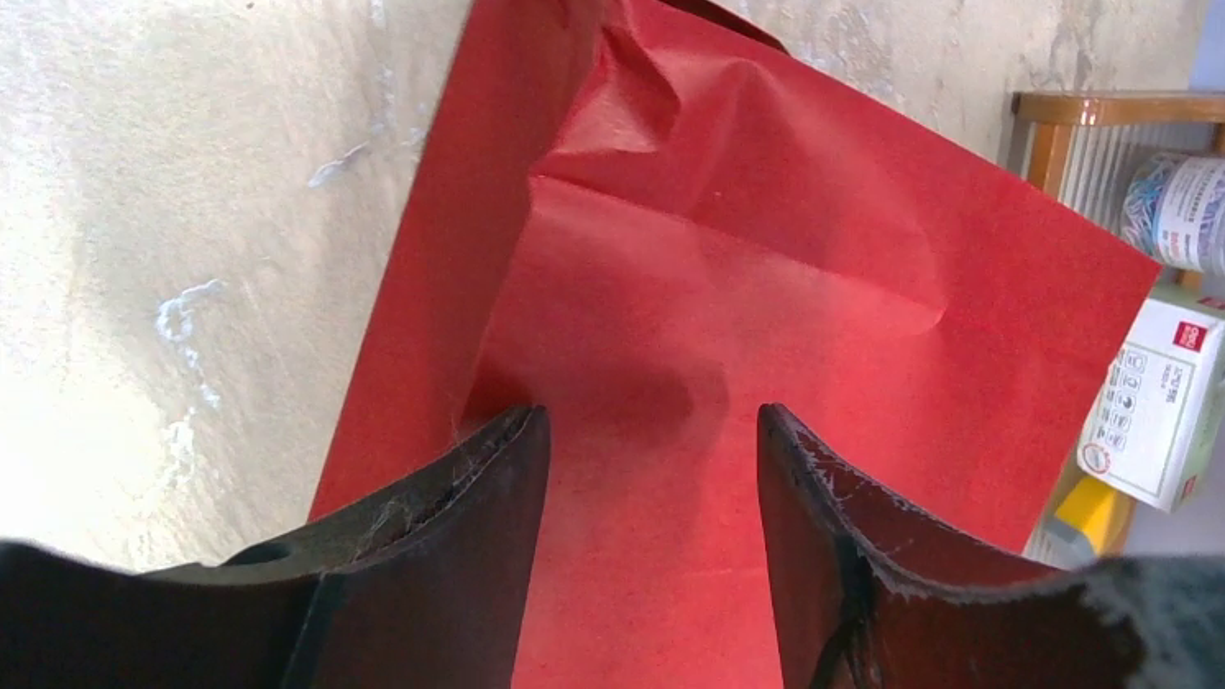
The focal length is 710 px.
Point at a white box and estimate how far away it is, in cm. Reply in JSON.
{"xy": [1161, 401], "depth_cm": 36.2}
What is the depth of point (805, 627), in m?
0.09
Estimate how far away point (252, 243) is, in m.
0.17
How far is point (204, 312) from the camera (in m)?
0.17
